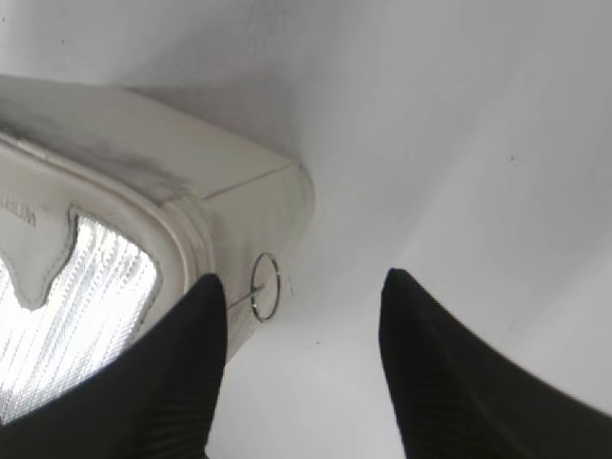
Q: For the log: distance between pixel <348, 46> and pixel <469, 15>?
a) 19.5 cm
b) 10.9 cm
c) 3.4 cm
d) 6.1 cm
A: d) 6.1 cm
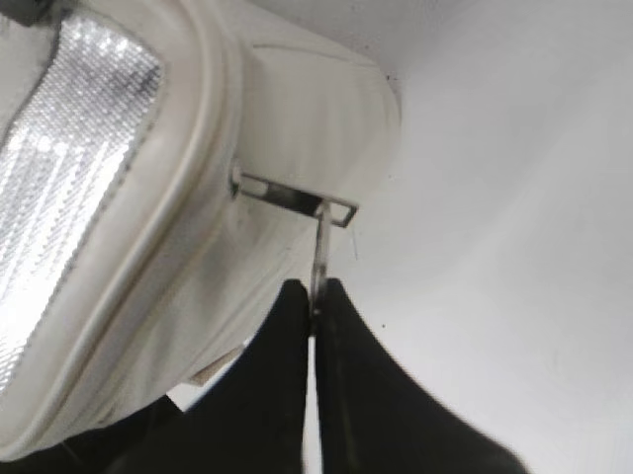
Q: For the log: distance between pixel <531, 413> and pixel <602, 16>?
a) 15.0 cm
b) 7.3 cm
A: a) 15.0 cm
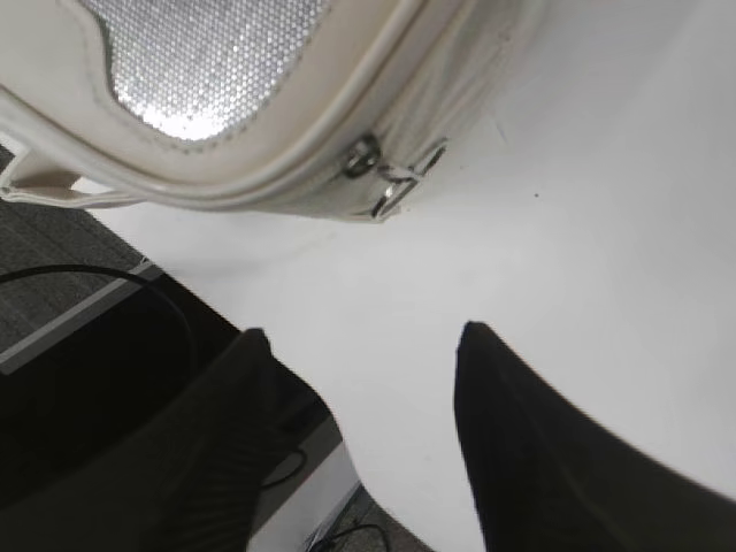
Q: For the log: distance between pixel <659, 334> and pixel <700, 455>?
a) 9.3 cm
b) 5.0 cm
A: b) 5.0 cm
